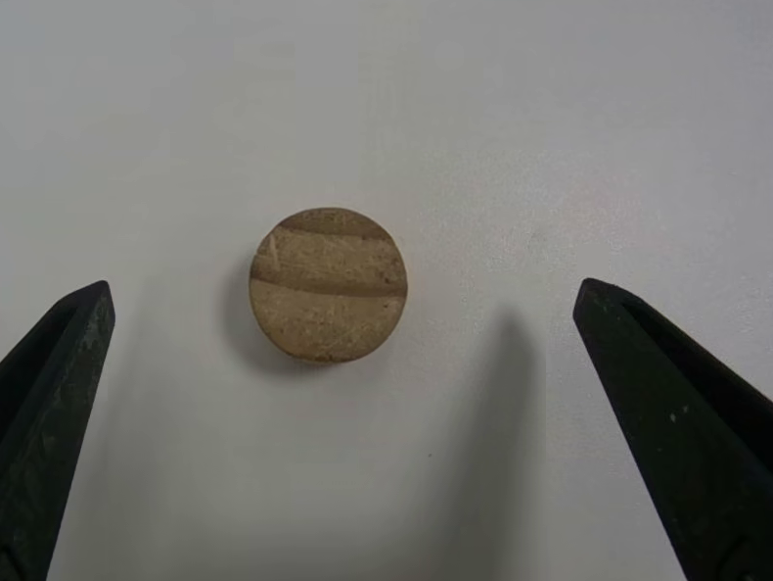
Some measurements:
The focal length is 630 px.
Does the small tan-brown striped cylinder at x=328, y=283 measure less than 20 mm from side to side? Yes or no?

No

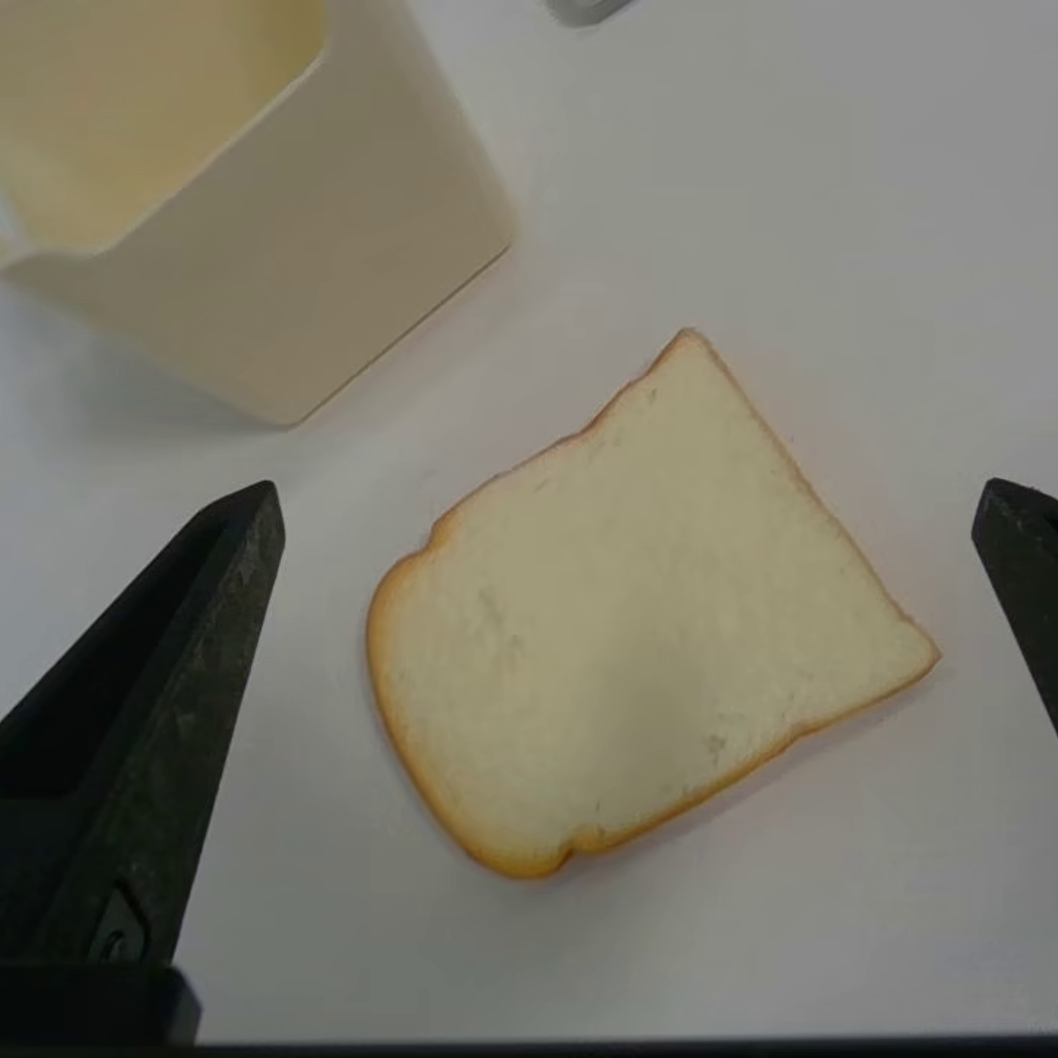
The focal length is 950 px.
Does the bread slice at x=639, y=622 measure less than 200 mm from side to side? Yes or no?

Yes

